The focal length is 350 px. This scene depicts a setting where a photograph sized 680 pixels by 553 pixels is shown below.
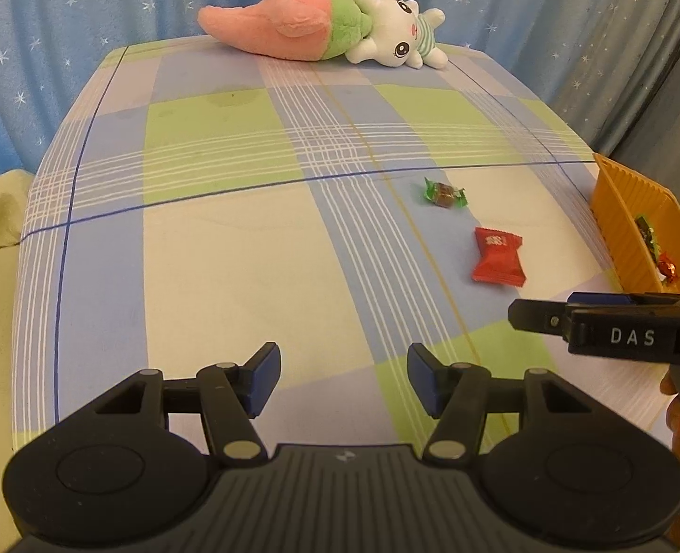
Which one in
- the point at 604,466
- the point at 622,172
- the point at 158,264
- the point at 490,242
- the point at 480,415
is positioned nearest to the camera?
the point at 604,466

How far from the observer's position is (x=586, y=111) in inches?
39.17

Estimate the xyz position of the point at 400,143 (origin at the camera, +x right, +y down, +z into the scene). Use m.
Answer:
(0.067, -0.146, 0.363)

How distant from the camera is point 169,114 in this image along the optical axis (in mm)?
335

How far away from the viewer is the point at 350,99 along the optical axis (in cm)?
39.8

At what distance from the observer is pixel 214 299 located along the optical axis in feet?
0.77

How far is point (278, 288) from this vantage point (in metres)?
0.25

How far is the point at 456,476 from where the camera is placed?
53 millimetres

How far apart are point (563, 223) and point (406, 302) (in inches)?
9.57

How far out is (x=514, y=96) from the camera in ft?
1.71

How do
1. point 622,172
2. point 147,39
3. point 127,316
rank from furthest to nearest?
point 147,39 > point 622,172 > point 127,316

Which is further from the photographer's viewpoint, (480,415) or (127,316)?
(127,316)

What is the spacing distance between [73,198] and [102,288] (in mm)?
115

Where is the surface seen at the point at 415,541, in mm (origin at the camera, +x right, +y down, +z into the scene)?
(11, 38, 39)

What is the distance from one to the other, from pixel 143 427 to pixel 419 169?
1.110 ft

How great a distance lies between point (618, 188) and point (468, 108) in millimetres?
248

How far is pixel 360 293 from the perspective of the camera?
256 mm

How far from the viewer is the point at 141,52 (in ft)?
1.41

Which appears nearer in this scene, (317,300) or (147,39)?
(317,300)

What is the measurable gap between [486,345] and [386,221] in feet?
0.43

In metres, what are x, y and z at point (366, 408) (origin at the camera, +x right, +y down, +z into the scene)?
(0.016, 0.083, 0.210)

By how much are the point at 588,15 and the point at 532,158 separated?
2.735 feet

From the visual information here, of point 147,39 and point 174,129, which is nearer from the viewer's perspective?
point 174,129
